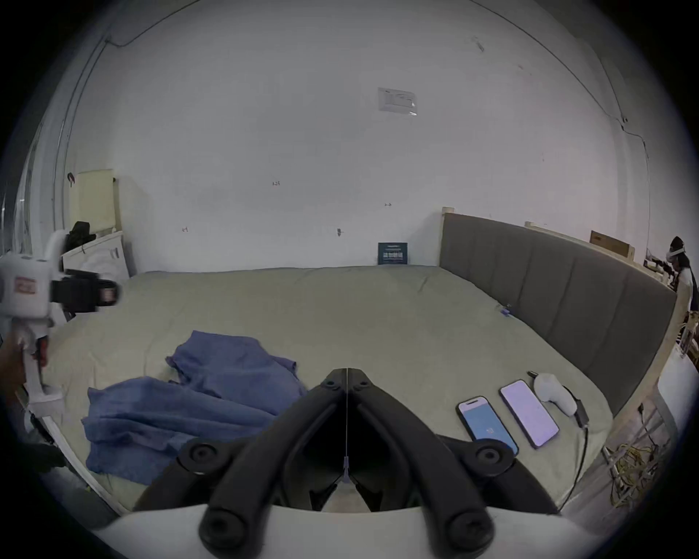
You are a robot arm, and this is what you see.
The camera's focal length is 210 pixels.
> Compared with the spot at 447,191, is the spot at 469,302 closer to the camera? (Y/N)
Y.
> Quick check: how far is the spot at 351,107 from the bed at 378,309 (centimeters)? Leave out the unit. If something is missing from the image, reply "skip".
105.7
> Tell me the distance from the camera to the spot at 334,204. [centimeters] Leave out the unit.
106.2
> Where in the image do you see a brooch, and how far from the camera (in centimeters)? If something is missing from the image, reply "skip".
skip
